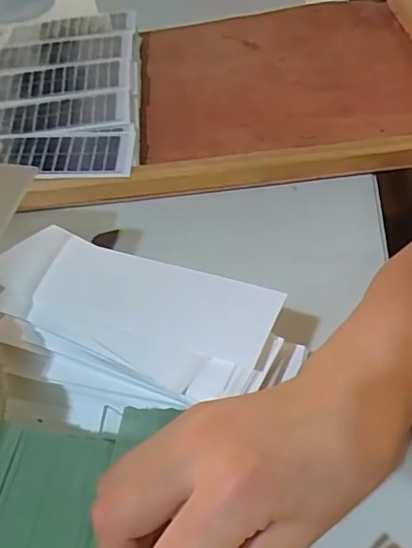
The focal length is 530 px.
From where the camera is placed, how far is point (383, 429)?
0.21m

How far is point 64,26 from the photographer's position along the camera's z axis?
0.59 meters

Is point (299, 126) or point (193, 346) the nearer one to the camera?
point (193, 346)

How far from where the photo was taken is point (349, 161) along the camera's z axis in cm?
44.8

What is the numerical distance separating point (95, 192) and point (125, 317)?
190 millimetres

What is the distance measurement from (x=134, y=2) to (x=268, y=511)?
0.77m

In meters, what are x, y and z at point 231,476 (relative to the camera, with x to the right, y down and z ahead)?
(0.009, 0.070, 0.177)

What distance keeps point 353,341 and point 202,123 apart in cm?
32.8

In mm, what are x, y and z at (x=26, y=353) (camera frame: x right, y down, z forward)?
(-108, 49, 324)

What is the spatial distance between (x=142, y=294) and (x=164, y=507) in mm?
131

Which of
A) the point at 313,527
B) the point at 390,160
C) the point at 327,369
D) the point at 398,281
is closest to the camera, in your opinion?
the point at 313,527

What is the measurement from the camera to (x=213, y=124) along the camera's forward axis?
1.686 ft

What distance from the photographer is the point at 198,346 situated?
27.0 centimetres

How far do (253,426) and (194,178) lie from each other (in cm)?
29.2

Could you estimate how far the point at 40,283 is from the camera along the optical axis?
30.7 centimetres

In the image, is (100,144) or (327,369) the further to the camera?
(100,144)

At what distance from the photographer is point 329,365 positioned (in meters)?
0.24

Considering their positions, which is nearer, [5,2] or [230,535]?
[230,535]

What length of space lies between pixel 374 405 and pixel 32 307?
18.7 centimetres

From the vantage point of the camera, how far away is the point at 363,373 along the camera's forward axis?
0.756 ft

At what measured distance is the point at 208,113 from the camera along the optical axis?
52.6cm

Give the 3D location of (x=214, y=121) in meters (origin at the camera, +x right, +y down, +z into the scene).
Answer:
(0.009, -0.144, 0.516)

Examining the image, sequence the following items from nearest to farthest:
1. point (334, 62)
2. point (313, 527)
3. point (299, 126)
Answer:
point (313, 527), point (299, 126), point (334, 62)
